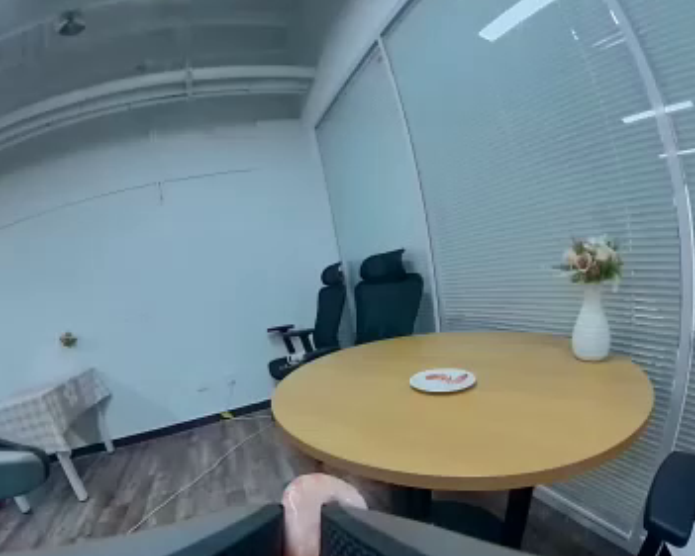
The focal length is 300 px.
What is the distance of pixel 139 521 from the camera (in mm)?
954

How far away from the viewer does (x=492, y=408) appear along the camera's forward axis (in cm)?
49.8

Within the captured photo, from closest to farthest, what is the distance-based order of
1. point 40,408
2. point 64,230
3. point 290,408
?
1. point 290,408
2. point 40,408
3. point 64,230

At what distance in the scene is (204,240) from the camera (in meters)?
2.325

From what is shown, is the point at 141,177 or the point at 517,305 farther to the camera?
the point at 141,177

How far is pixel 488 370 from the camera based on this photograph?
27.58 inches

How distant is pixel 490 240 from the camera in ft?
4.013

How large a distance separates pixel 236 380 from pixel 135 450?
1.039m

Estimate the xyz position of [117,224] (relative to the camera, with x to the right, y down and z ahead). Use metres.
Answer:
(-1.818, -0.535, 2.066)

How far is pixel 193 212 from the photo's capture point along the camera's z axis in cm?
231.4

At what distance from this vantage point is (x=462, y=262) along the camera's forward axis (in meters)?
1.377

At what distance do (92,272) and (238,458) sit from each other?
1.894 meters

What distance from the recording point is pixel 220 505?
1122 millimetres

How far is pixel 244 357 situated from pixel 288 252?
0.970 m

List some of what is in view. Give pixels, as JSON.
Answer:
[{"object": "shrimp", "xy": [303, 541]}]

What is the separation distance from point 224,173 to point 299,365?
5.744 feet

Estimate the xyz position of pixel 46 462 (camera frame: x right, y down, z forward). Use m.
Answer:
(-0.188, 0.103, 0.105)

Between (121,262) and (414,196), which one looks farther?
(121,262)
